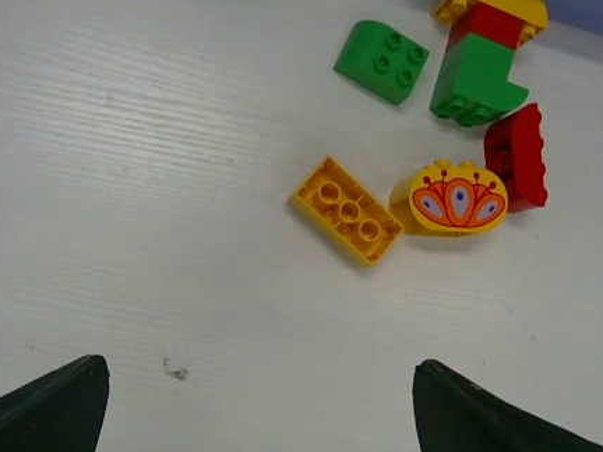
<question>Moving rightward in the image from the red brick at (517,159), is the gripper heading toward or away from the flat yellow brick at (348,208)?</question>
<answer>Away from.</answer>
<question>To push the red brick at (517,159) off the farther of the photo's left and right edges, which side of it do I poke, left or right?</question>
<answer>Right.</answer>
